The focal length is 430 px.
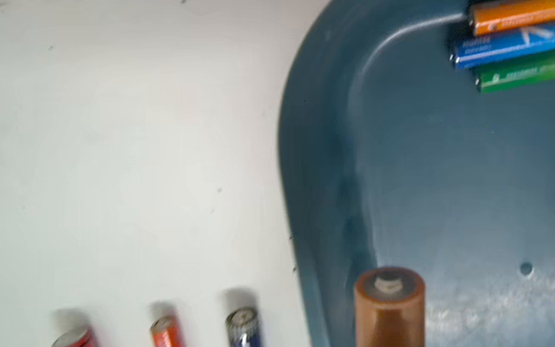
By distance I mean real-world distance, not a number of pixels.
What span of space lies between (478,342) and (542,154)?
0.087 meters

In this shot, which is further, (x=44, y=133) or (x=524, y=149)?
(x=44, y=133)

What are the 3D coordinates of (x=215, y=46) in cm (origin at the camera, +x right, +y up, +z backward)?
(-2.2, 4.6, -17.3)

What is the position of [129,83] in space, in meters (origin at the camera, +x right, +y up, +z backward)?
(-0.054, 0.033, -0.184)

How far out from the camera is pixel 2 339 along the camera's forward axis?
0.228 metres

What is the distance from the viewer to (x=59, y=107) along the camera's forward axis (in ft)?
0.632

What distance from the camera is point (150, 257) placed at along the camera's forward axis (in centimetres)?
20.4

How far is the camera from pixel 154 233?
0.658 feet

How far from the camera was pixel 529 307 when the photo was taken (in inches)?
6.92

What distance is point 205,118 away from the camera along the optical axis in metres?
0.182

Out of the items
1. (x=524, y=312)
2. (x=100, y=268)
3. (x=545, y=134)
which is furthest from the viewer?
(x=100, y=268)

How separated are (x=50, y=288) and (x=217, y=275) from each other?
0.069 m

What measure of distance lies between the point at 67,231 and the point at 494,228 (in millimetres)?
177

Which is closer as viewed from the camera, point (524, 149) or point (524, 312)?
point (524, 149)

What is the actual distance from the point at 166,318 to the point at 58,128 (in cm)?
8.4

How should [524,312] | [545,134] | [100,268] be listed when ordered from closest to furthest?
1. [545,134]
2. [524,312]
3. [100,268]

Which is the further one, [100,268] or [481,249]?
[100,268]

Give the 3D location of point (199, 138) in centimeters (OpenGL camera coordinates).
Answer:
(-2.8, 1.4, -18.5)

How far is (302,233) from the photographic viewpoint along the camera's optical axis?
12.8 cm

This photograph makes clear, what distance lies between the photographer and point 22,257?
215mm

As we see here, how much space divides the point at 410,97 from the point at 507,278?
0.291 ft

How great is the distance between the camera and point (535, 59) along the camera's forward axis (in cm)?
13.8

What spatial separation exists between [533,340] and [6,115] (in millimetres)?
237
